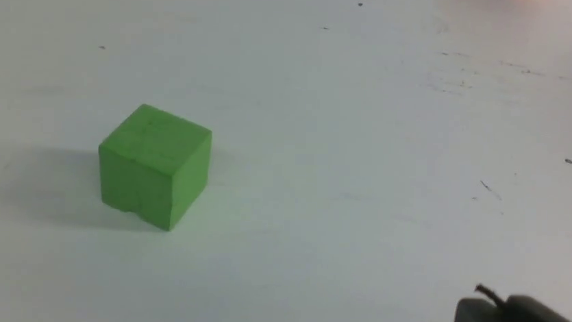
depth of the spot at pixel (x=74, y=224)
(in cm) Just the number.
25
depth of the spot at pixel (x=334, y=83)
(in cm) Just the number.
37
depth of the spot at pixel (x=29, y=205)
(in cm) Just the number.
25
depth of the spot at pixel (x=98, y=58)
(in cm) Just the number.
34
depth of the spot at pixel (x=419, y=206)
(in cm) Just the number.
30
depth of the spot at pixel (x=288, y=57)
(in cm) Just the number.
38
